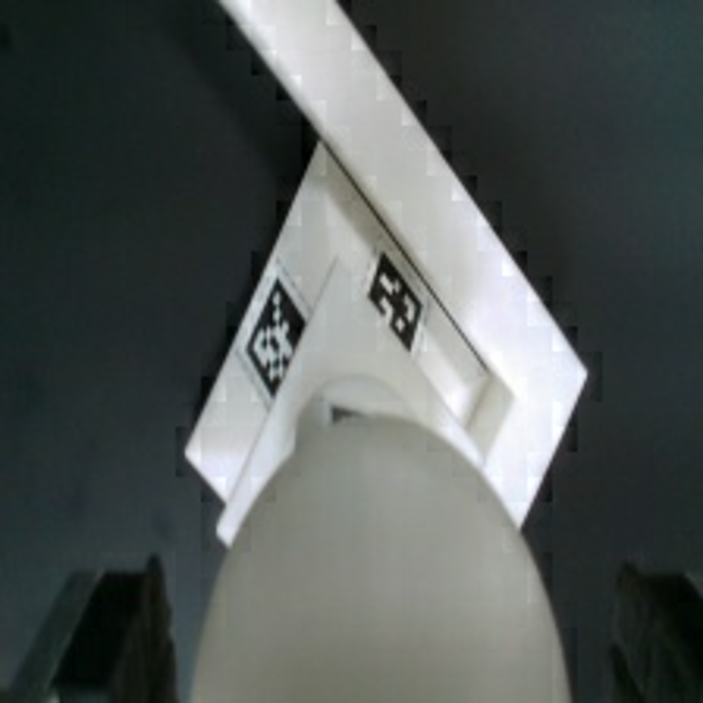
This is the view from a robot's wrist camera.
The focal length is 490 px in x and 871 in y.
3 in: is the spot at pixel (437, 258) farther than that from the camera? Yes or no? yes
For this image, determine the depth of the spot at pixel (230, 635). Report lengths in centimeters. It's roughly 7.6 cm from the lens.
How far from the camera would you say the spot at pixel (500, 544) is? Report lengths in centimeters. Its depth is about 7.6 cm.
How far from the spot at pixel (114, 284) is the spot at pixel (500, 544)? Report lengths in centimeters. It comes to 16.4 cm.
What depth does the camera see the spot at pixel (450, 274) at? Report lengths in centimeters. About 17.1 cm from the camera.
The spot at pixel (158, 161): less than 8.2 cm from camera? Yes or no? no
